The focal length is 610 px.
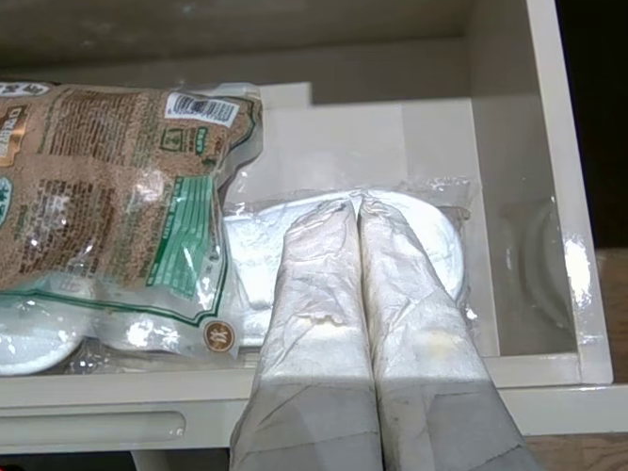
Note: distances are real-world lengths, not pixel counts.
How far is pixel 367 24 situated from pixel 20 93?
282mm

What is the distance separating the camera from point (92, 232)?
434 mm

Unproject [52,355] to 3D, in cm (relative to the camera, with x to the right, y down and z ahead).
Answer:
(-18.2, 8.3, 41.4)

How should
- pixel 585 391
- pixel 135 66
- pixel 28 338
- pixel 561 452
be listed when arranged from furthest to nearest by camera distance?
pixel 561 452, pixel 135 66, pixel 28 338, pixel 585 391

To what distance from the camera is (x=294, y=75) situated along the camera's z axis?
52.4 centimetres

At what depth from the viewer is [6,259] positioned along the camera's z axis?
16.91 inches

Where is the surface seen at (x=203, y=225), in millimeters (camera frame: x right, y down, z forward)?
(-80, -7, 437)

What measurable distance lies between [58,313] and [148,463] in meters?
0.238

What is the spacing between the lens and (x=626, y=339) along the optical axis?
0.858 metres

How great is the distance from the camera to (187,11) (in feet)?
1.523

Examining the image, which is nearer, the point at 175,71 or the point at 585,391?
the point at 585,391

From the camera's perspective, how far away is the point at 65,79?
1.744ft

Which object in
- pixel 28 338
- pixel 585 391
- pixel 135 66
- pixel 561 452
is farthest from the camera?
pixel 561 452

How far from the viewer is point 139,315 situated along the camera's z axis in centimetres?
41.0

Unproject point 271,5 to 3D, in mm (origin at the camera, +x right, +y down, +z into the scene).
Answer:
(-32, -172, 461)

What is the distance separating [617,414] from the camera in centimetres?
30.2

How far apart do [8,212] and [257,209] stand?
0.601 ft

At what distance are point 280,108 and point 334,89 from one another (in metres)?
0.049

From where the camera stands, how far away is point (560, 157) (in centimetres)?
33.2

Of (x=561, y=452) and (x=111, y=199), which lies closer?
(x=111, y=199)

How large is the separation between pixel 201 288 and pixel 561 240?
0.771 feet

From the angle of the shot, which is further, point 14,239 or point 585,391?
point 14,239

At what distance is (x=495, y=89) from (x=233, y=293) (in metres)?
0.234
